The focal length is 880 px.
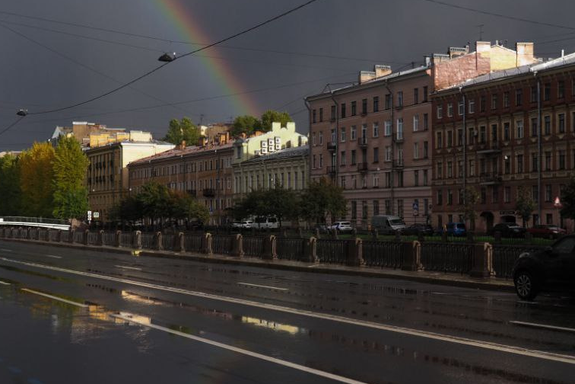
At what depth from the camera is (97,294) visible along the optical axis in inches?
795

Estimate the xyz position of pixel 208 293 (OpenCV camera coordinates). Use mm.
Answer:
(-1876, 2417, 20773)

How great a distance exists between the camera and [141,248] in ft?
169

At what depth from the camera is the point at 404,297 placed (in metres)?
21.2

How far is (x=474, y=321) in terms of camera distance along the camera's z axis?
51.3ft

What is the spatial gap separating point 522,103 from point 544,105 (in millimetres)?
2587

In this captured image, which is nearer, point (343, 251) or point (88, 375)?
point (88, 375)

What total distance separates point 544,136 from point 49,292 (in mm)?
59304

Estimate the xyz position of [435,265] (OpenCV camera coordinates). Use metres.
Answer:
(4.75, 2.37, 28.89)

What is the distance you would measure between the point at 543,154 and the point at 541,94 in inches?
193

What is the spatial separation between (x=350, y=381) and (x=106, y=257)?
35.8 m

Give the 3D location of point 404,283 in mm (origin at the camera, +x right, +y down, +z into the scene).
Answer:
(3499, 2767, 26888)

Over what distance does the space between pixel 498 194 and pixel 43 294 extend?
204ft

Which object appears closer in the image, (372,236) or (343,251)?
(343,251)

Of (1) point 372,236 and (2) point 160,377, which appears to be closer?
(2) point 160,377

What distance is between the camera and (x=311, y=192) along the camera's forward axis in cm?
7919

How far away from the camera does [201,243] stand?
145 ft

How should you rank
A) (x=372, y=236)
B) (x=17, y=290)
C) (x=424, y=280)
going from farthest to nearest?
(x=372, y=236)
(x=424, y=280)
(x=17, y=290)

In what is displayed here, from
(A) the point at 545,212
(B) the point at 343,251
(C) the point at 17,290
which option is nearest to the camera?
(C) the point at 17,290

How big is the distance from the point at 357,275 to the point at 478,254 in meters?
5.11

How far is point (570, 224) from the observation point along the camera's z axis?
222ft

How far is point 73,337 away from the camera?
12.6 metres

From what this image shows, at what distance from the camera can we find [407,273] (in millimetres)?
28752
